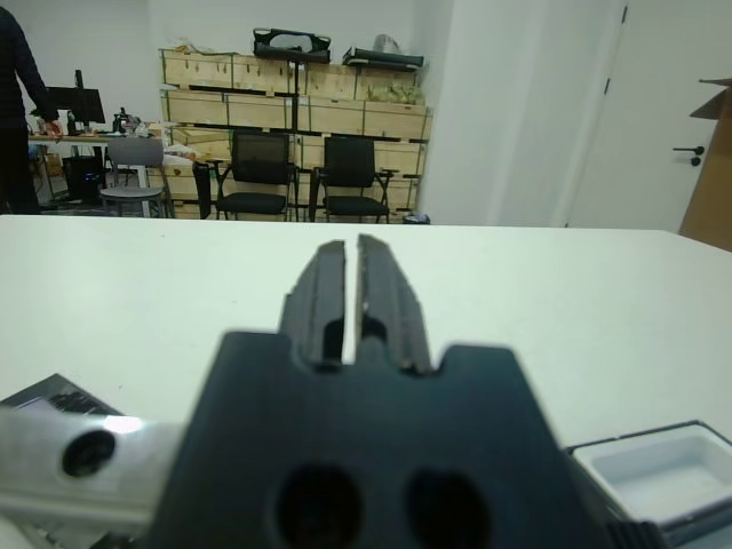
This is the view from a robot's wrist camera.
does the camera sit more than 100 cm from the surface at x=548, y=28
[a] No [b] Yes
b
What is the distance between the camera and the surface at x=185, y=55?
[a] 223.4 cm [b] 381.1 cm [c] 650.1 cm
a
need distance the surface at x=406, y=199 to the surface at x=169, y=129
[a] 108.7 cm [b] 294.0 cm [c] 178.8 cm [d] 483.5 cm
c
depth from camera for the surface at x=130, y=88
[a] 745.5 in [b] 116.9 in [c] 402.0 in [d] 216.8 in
b
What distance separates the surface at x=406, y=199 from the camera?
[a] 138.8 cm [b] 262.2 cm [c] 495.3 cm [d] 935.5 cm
b
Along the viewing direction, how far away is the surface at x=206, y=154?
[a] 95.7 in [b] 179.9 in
a
